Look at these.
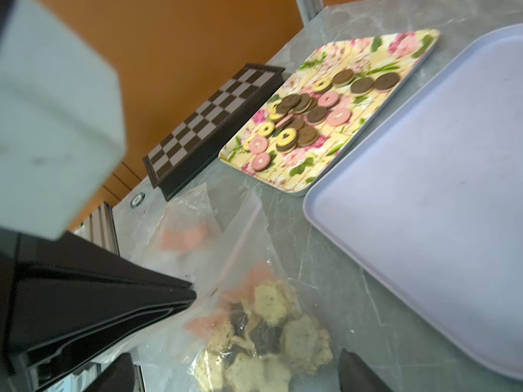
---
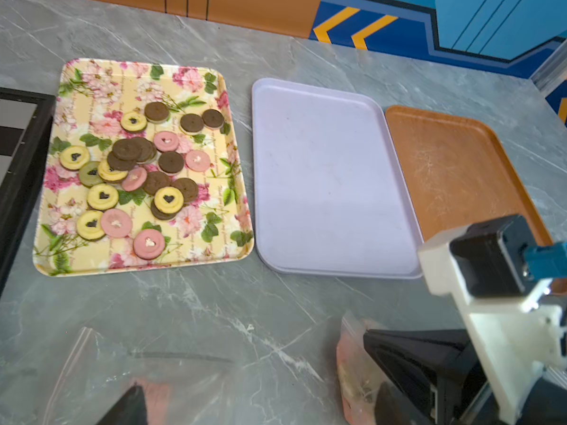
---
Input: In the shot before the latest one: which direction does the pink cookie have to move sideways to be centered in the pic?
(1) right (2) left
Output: (2)
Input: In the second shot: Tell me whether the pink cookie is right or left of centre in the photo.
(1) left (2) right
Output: (1)
